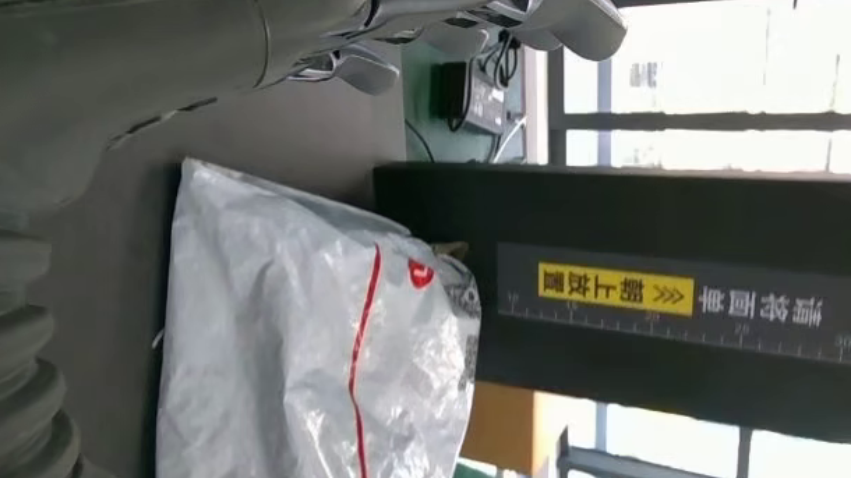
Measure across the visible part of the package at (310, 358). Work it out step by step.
Physical size ≈ 16.9 cm
Edge pixels: (163, 347), (472, 371)
Size in pixels = √((472 − 163)² + (371 − 347)²) = 310 px
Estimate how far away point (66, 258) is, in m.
0.226
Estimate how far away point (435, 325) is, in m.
0.344
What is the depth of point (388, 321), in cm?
32.2
